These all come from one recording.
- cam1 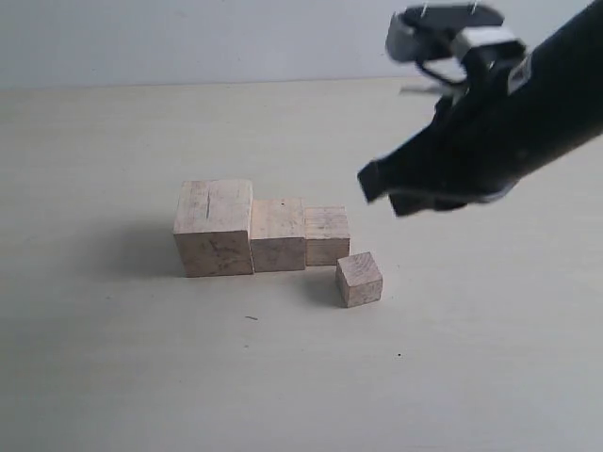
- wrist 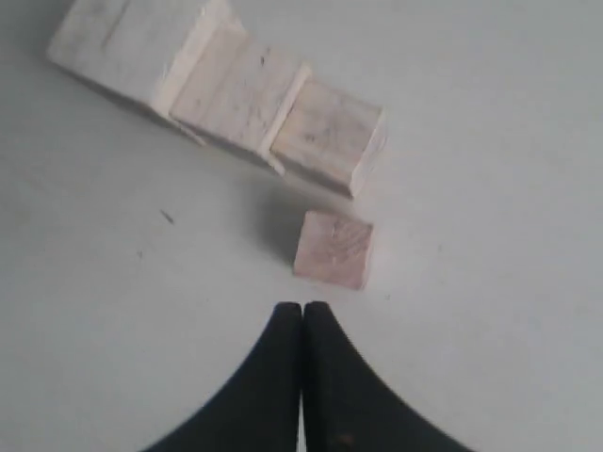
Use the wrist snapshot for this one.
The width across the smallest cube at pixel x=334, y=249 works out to 3.9 cm.
